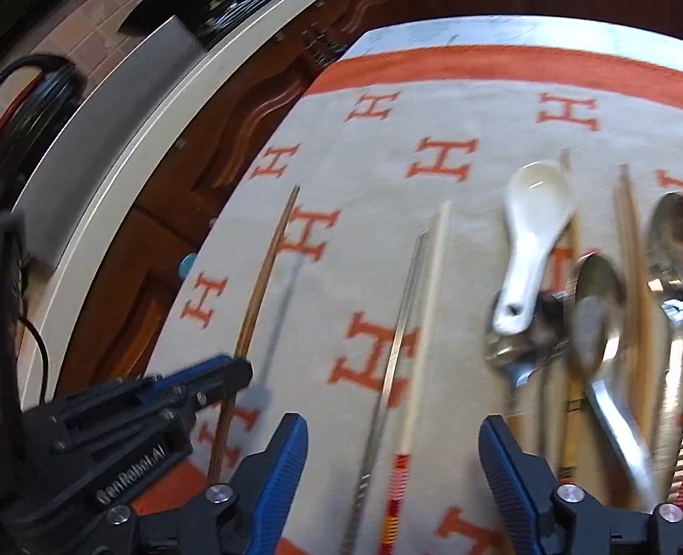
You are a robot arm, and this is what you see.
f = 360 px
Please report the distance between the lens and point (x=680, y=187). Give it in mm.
157 mm.

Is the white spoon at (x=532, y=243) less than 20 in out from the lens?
Yep.

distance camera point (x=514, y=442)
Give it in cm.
8.8 cm.

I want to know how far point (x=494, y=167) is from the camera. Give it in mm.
235 mm.

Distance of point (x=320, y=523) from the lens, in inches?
7.0 in.

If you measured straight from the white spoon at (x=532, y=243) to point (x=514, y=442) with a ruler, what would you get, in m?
0.137 m.

